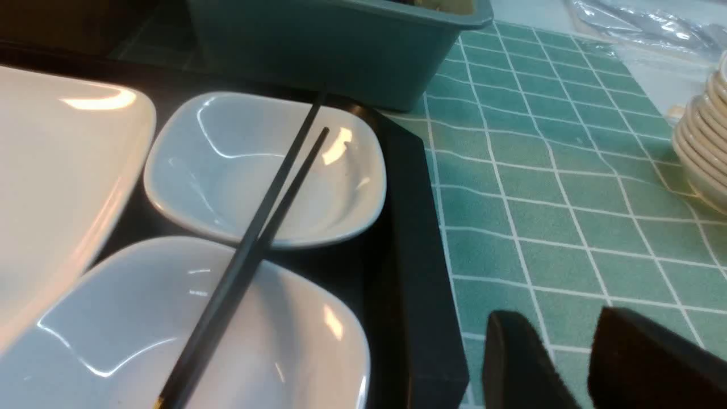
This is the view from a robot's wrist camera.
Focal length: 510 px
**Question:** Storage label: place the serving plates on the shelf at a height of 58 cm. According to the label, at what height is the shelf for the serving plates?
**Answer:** The shelf for the serving plates is at a height of 58 cm.

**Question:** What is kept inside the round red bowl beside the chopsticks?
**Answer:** There is no round red bowl beside the chopsticks; the dishes there are white.

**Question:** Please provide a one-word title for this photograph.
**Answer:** Tableware

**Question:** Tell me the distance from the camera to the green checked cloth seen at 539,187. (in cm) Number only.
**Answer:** 38

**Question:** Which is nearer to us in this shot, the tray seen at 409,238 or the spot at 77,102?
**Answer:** tray seen at 409,238

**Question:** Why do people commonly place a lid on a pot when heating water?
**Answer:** A lid retains heat and steam, so the water boils sooner.

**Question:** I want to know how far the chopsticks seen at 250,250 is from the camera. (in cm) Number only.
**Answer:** 24

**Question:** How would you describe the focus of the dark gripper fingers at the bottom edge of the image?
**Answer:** Blurry and out of focus

